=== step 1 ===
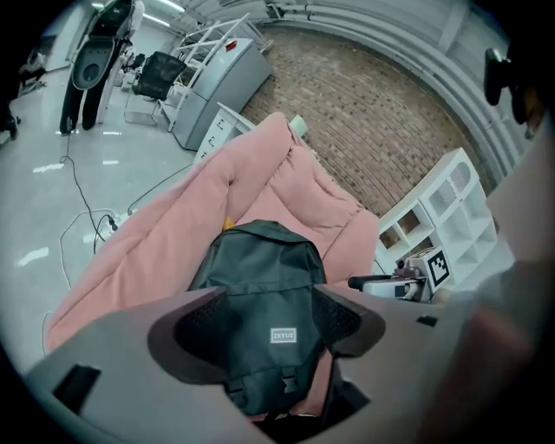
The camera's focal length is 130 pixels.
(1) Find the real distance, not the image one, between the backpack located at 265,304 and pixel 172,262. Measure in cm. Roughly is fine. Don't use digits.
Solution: eighteen centimetres
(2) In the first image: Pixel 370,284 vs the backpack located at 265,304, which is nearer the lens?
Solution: pixel 370,284
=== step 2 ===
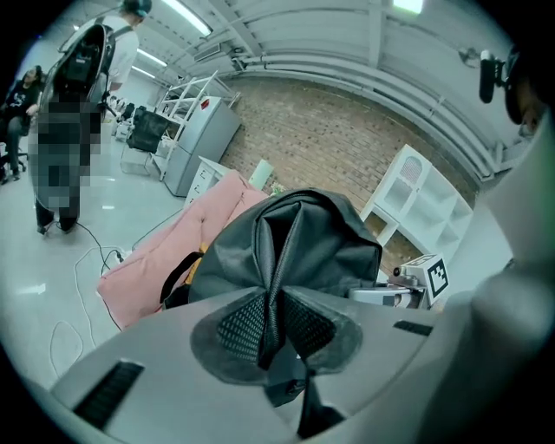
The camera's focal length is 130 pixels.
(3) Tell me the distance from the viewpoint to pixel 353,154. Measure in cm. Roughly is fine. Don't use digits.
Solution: one hundred twenty-three centimetres
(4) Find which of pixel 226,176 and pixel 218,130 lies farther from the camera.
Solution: pixel 218,130
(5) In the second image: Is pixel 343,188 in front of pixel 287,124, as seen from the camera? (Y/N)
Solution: Y
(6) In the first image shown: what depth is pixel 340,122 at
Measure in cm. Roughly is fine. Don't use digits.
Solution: one hundred four centimetres
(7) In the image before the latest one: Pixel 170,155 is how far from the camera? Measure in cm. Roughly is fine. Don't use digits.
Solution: one hundred twenty-three centimetres
